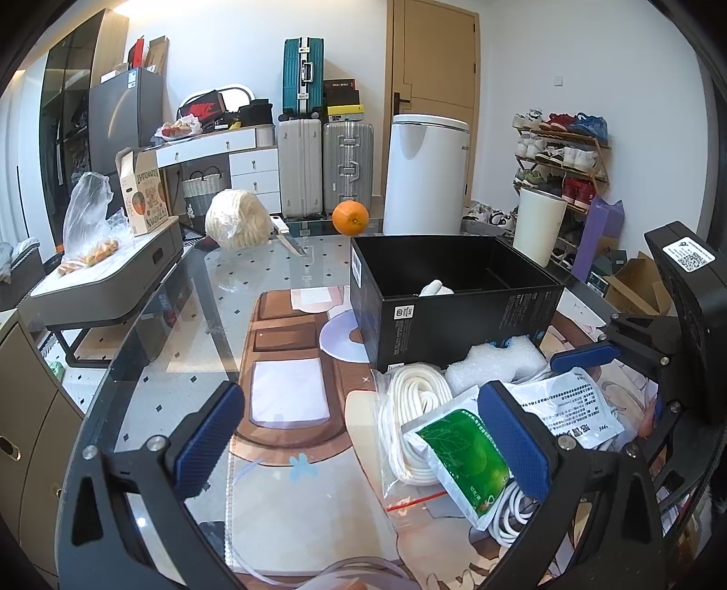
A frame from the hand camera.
Do you think pixel (409, 340) or pixel (180, 351) is closer to the camera?
A. pixel (409, 340)
B. pixel (180, 351)
A. pixel (409, 340)
please estimate depth for pixel (513, 88)
A. 1.518 m
B. 3.314 m
A. 1.518 m
From where this photo was taken, how far away is pixel (575, 161)?
A. 1.995 m
B. 1.043 m
C. 3.819 m
B. 1.043 m
whats closer to the camera pixel (293, 340) or pixel (513, 434)
A. pixel (293, 340)
B. pixel (513, 434)
B. pixel (513, 434)
